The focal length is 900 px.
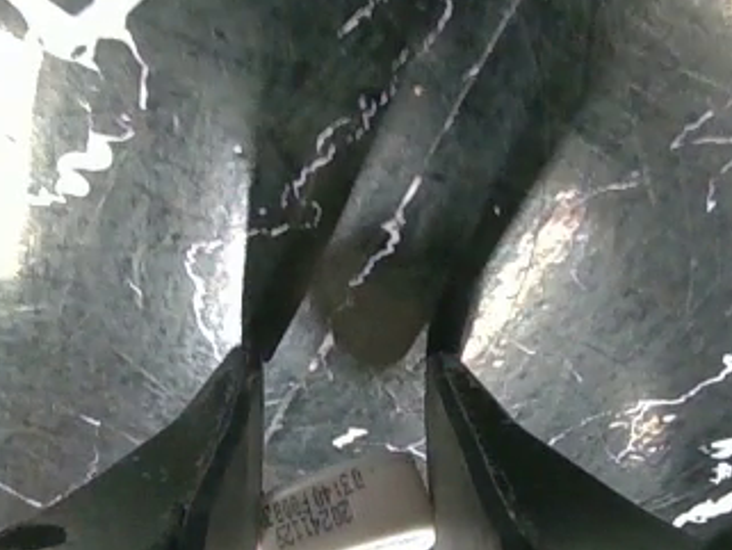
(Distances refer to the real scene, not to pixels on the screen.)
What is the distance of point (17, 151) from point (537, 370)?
0.09 meters

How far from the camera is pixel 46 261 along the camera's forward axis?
0.454 feet

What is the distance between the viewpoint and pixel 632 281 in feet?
0.42

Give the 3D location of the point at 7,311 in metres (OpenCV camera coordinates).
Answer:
(-0.060, 0.006, 0.150)

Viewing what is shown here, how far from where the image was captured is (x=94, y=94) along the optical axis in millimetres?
112

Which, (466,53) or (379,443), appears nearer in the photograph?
(466,53)

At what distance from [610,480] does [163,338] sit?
0.293ft

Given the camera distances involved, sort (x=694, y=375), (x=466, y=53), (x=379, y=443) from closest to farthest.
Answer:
(x=466, y=53), (x=694, y=375), (x=379, y=443)

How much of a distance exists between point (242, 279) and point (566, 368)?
5.4cm

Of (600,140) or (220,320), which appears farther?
(220,320)

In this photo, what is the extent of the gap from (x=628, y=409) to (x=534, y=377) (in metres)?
0.02

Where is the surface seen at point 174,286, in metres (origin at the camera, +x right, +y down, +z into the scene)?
(-0.030, 0.002, 0.140)

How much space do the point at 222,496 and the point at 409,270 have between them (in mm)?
54

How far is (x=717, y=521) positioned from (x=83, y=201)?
0.453 feet

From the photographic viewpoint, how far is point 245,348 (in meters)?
0.15

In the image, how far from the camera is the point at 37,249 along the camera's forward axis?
137 millimetres

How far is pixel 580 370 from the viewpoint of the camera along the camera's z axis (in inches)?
5.78

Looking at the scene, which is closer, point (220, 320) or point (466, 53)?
point (466, 53)

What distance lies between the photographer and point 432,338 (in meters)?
0.14

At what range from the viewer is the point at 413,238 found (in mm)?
127

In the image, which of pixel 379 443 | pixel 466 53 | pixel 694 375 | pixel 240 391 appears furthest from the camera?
pixel 379 443

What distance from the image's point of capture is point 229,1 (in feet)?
0.33

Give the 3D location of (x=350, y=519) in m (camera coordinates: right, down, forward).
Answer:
(-0.002, 0.037, 0.136)
